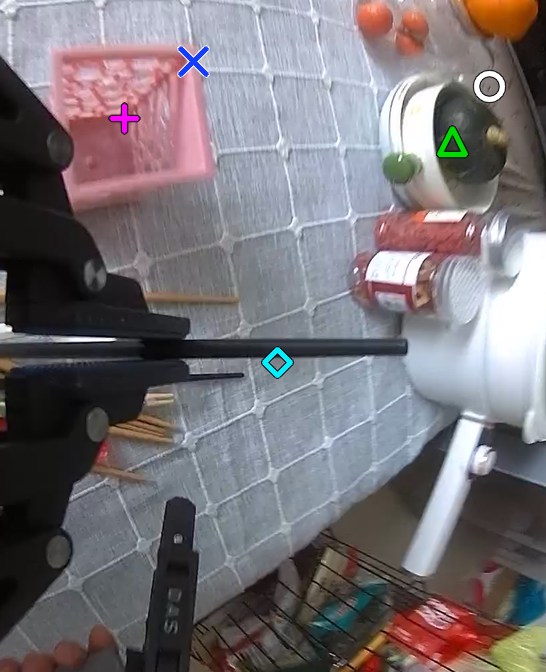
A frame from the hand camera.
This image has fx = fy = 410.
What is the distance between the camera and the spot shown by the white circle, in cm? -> roughly 43.9cm
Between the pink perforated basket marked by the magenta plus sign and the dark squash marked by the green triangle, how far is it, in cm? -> roughly 30.2cm
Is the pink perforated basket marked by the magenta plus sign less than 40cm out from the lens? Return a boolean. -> true
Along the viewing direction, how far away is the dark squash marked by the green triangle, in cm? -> roughly 34.9cm
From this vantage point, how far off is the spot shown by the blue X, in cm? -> roughly 17.6cm
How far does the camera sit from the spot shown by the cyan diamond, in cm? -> roughly 36.3cm
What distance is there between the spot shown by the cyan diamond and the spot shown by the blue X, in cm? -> roughly 25.3cm
